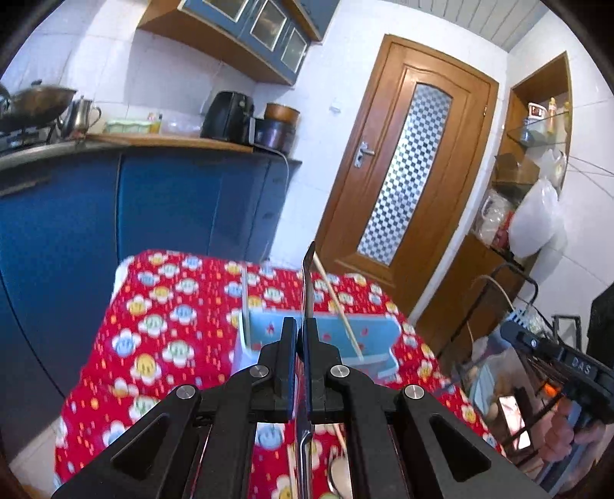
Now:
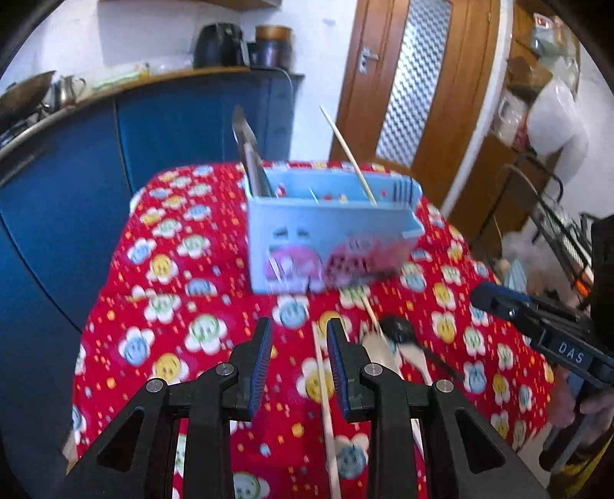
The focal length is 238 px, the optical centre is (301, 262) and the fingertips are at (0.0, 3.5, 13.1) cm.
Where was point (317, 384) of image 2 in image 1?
[289, 496]
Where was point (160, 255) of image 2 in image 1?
[145, 355]
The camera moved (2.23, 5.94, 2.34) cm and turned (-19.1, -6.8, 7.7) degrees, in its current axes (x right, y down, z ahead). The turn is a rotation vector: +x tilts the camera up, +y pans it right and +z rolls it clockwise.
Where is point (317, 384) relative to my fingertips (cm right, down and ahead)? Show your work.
In image 1: (289, 496)
Lens distortion: too large to triangulate
Depth by eye ≈ 18.2 cm
Right of the camera ≈ 1.3 cm
Down from the camera ≈ 10.3 cm
From the fingertips = (right, down, depth) - fingertips = (1.3, 10.3, 18.2) - (0.0, 3.5, 13.1) = (1.3, 6.8, 5.1) cm
If I closed now, would that point be between the fingertips? no
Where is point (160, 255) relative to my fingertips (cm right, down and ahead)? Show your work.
In image 1: (145, 355)
Lens distortion: too large to triangulate
Depth by eye ≈ 25.4 cm
Right of the camera ≈ -17.2 cm
Down from the camera ≈ -0.9 cm
From the fingertips = (right, down, depth) - fingertips = (-17.2, -0.9, 25.4) - (0.0, 3.5, 13.1) = (-17.2, -4.4, 12.3) cm
If I closed now, would that point be between the fingertips? no
